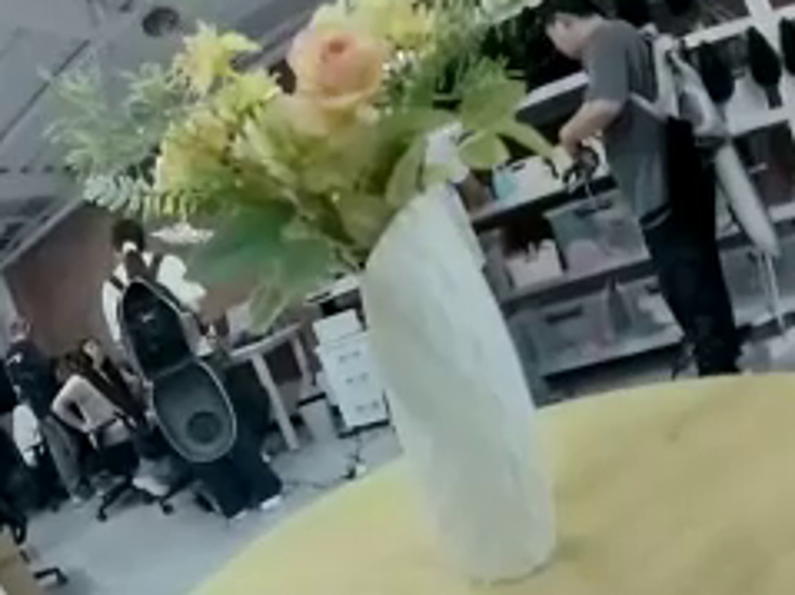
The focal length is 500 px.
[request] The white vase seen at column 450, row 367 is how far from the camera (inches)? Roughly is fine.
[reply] 9 inches.
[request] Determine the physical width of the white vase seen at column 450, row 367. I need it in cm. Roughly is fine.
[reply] 7 centimetres.
